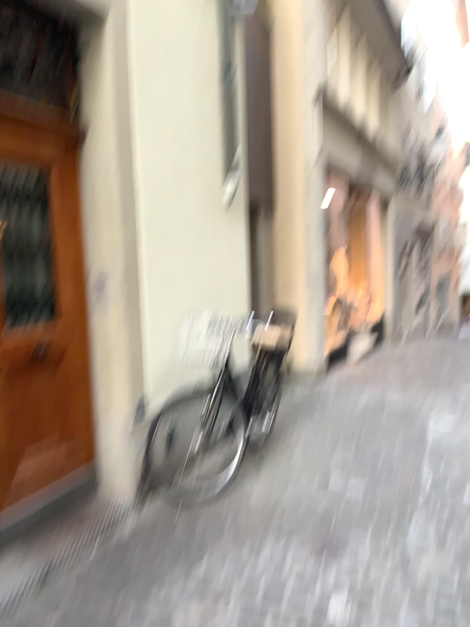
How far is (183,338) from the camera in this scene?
3596mm

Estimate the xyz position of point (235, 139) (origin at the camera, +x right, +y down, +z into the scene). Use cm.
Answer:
(-1, -147, 447)

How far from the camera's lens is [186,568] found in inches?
101

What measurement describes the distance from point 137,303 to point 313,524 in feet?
5.40

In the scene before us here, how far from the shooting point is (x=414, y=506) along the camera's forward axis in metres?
3.21

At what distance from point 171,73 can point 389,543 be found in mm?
3203

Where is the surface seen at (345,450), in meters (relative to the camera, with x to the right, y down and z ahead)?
(0.86, 1.09, 4.10)

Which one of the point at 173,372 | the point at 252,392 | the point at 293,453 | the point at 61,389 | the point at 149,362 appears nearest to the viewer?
the point at 61,389

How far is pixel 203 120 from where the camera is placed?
3.99 meters

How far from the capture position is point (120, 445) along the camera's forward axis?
3.13m

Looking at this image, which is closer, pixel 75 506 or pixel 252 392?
pixel 75 506

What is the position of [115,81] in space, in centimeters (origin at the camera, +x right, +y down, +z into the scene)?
(-69, -131, 297)

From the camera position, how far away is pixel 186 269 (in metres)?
3.75

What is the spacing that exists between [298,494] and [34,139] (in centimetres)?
264

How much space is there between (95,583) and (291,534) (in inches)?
42.1

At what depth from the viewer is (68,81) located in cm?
302

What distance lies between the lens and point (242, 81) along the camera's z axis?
4.57 metres

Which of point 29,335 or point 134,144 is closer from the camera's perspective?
point 29,335

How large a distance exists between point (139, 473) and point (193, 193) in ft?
6.52

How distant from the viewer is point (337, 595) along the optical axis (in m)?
2.37

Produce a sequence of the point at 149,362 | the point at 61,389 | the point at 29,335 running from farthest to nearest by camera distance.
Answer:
the point at 149,362 > the point at 61,389 > the point at 29,335

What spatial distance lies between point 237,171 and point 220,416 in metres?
2.11

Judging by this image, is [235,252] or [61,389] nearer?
[61,389]
